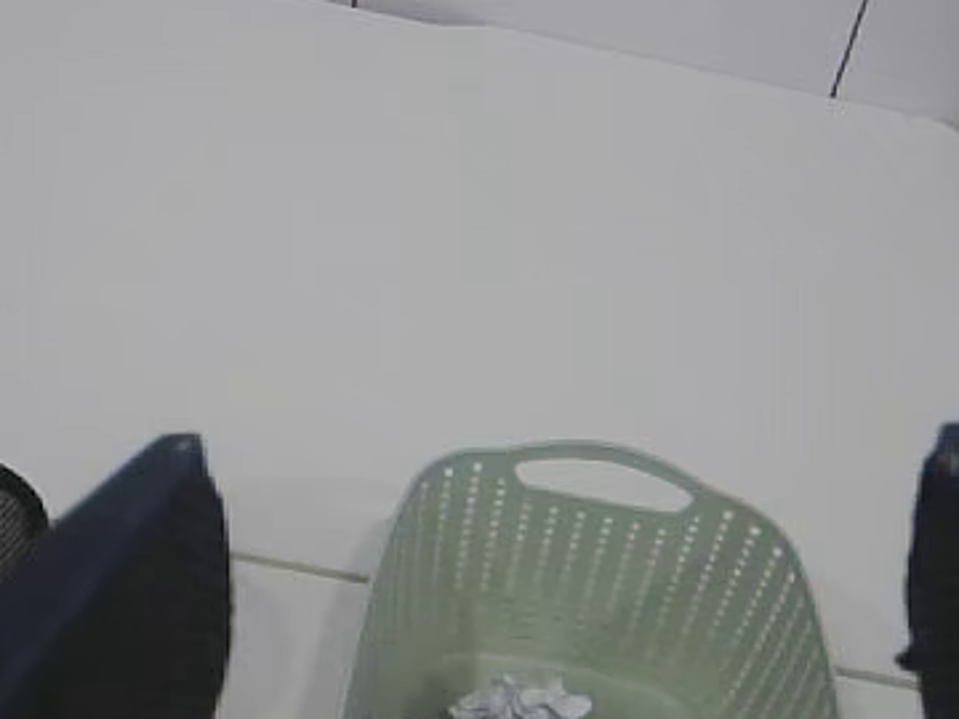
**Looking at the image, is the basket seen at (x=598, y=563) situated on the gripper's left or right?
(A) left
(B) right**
B

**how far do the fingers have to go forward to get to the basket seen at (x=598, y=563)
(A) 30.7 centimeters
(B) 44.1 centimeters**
A

